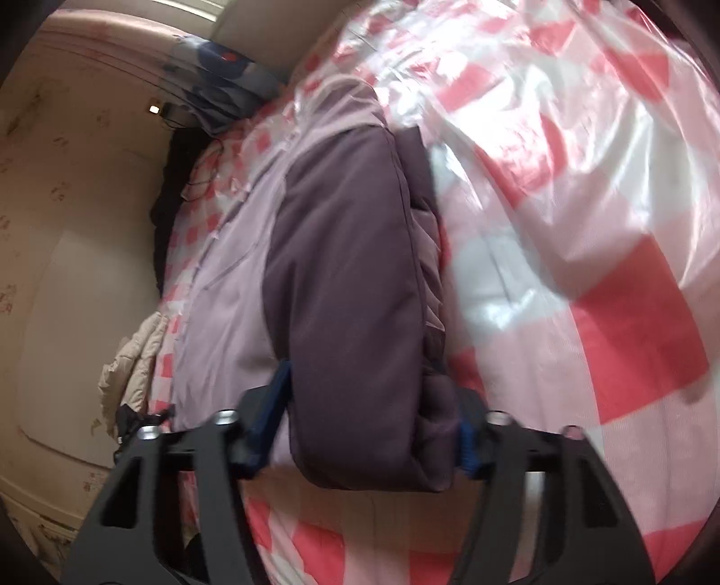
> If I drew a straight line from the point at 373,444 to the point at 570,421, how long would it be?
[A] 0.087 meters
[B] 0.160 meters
A
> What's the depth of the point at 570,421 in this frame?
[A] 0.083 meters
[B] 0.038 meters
A
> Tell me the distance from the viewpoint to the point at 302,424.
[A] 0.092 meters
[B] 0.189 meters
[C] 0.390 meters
A
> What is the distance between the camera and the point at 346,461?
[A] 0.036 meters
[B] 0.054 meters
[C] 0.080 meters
C
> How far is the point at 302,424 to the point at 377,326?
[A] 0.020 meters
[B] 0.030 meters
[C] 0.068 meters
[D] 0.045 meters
D
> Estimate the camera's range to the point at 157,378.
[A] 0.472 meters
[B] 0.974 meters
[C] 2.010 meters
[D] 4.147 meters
A
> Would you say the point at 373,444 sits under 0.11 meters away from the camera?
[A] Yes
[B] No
A
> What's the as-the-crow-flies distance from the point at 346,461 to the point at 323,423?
0.016 meters
